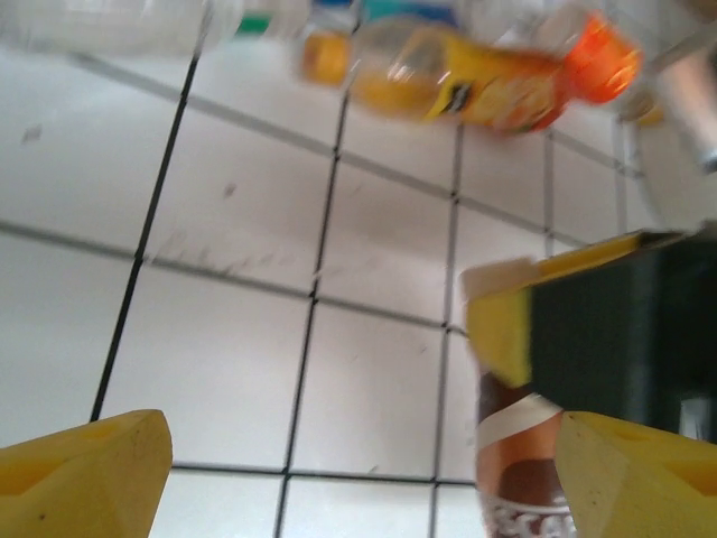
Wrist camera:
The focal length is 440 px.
**Question:** The point at (652, 325) nearer to the lens than the point at (154, 177)?
**Answer:** yes

**Question:** I'd like the distance from the camera to the point at (49, 249). (in millimetres)
**Answer:** approximately 216 millimeters

**Question:** From this vantage point, how far off is the point at (640, 235) in millimetres?
**Answer:** approximately 172 millimeters

**Question:** Could you estimate how far the point at (324, 506) is from the camera in millimetres?
**Answer:** approximately 248 millimeters

**Question:** The point at (683, 31) vs the point at (443, 328): is the first one farther from the camera?
**Answer:** yes

